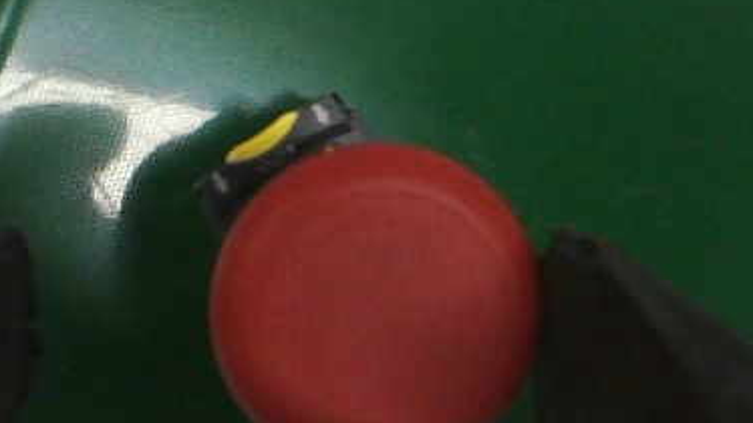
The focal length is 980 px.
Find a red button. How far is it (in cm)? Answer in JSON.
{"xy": [377, 301], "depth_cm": 11.4}
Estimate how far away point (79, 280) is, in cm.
17.8
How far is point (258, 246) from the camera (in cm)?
11.5
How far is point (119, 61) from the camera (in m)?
0.182
